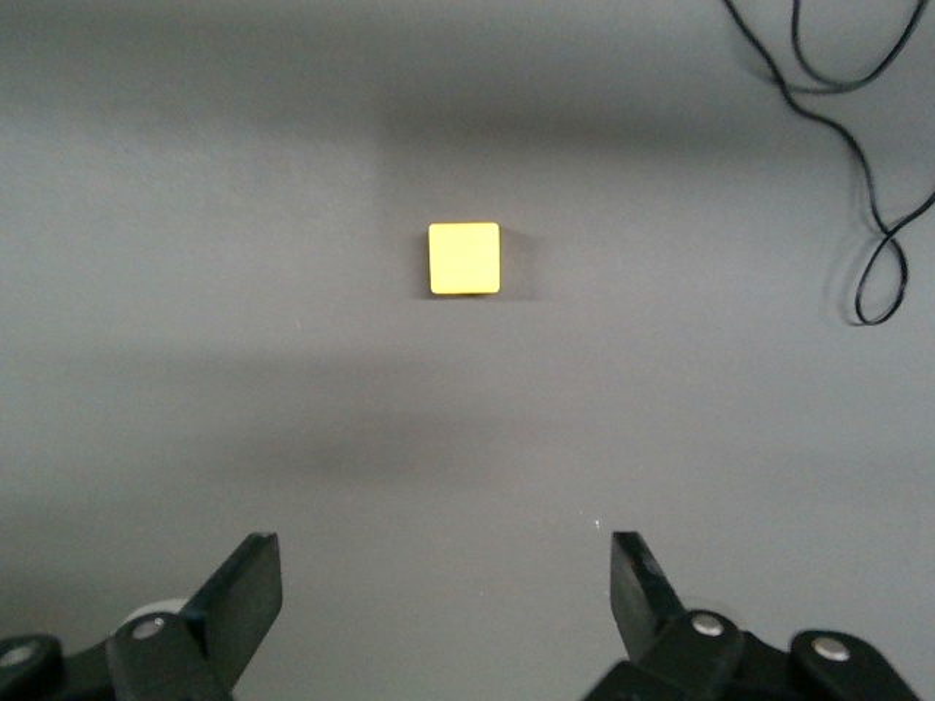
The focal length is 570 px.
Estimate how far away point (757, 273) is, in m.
0.452
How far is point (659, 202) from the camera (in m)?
0.444
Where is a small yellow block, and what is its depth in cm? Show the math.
Position in the image: (462, 249)
Endpoints: (463, 224), (465, 293)
Span in pixels = √((465 − 463)² + (293 − 224)²) = 69 px
Physical span ≈ 4.9 cm
Distance = focal length × physical span / span in pixels = 570 × 4.9 / 69 = 40.5 cm
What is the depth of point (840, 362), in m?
0.464
